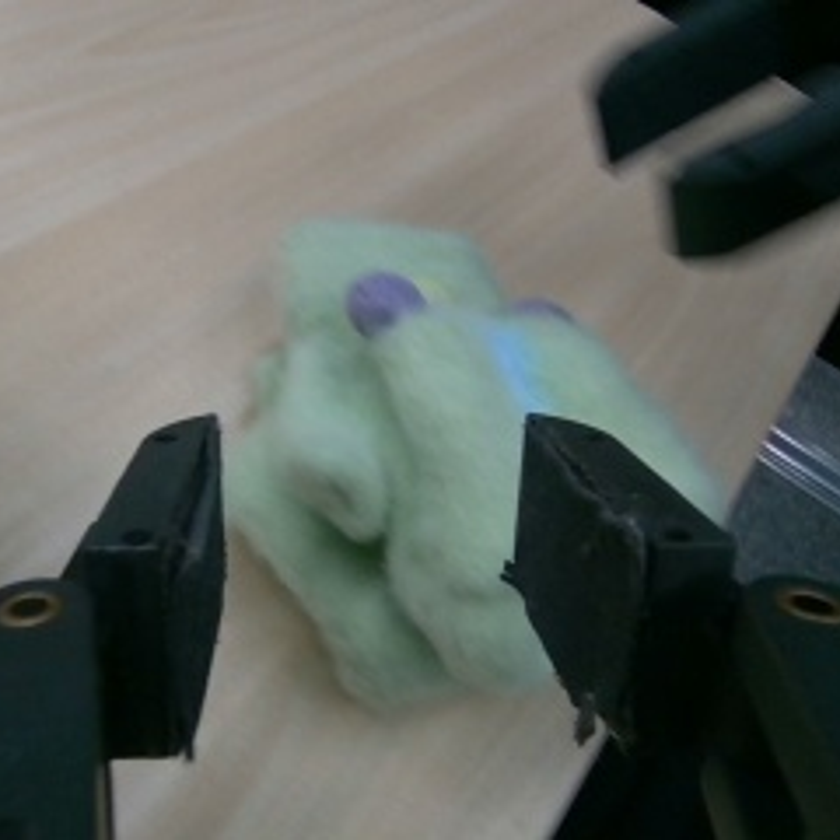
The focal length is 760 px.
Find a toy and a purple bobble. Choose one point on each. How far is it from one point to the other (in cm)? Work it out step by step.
Toy: pixel (411, 376), depth ≈ 14.4 cm
Purple bobble: pixel (383, 295), depth ≈ 15.3 cm
Difference in the image plane ≈ 1.7 cm
Depth difference = 15.3 - 14.4 = 0.9 cm
Distance = √(difference in the image plane² + depth difference²) = √(1.7² + 0.9²) = 1.9 cm
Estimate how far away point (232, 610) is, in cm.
16.2
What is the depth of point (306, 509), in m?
0.153
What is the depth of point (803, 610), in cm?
6.5
